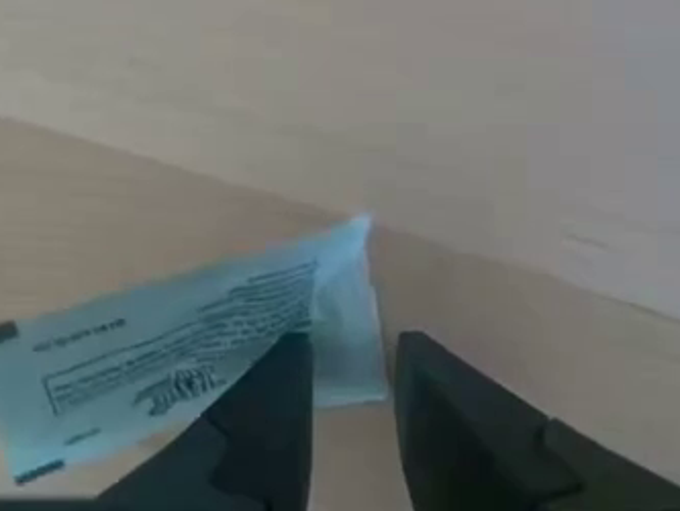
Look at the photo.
Query: If I'm looking through this camera, how far away is the spot at pixel (272, 60)? (in inches)
Result: about 3.8 inches
Query: How far is the spot at pixel (360, 446) away from the spot at pixel (7, 268)? (in inches)
Result: about 2.4 inches
Query: Find the distance between the spot at pixel (9, 299) and the camera. (in inches)
Result: about 4.0 inches
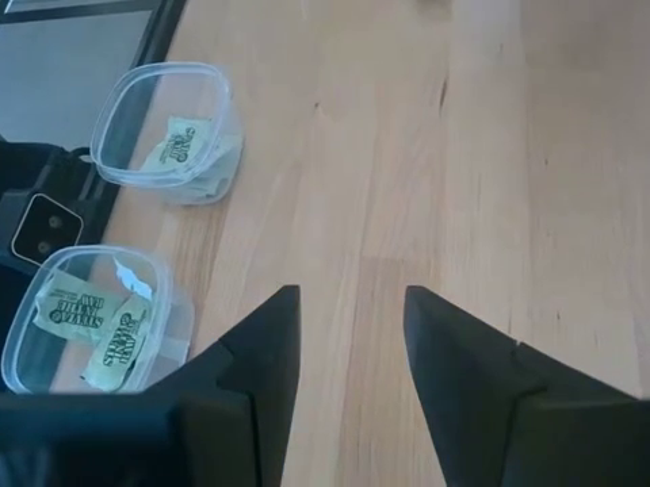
Query: If I'm looking through this camera, how far away is the spot at pixel (540, 66)? (in inches)
Result: about 11.5 inches
Query: How far is the spot at pixel (75, 192) away from the spot at pixel (540, 66)? (in inches)
Result: about 12.9 inches
Query: Find the distance between the spot at pixel (435, 360) and the camera. (in inches)
Result: about 3.3 inches
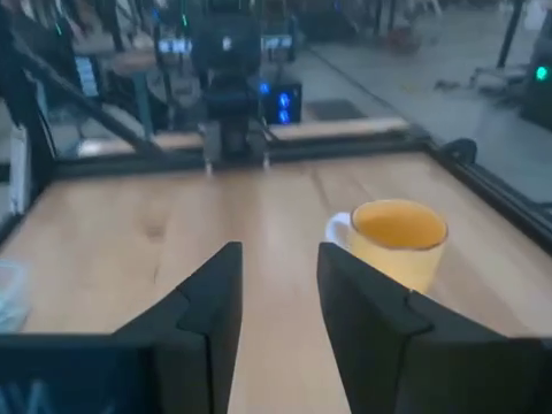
Query: If I'm looking through this camera, how far away is the spot at pixel (461, 96)? (in inches)
Result: about 155.4 inches
Query: How far is the spot at pixel (70, 328) away from the spot at pixel (250, 277)? (in inches)
Result: about 7.9 inches
Query: Find the distance between the spot at pixel (70, 328) and the camera. (in inches)
Result: about 14.6 inches
